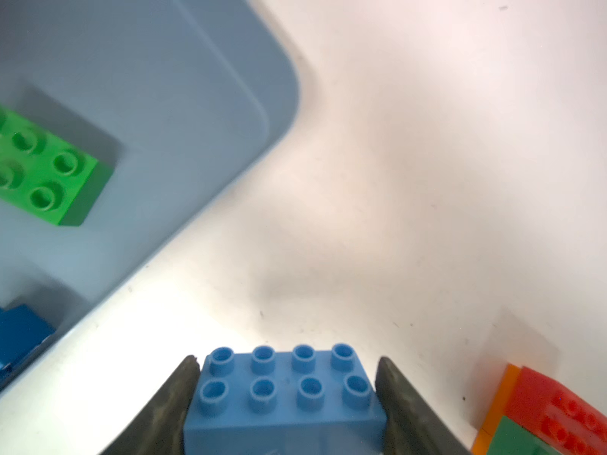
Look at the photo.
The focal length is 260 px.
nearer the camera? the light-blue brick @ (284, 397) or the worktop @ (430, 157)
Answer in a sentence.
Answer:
That's the light-blue brick.
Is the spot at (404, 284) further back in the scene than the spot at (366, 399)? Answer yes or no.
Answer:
yes
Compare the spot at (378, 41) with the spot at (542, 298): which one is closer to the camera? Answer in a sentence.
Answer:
That would be the spot at (378, 41).
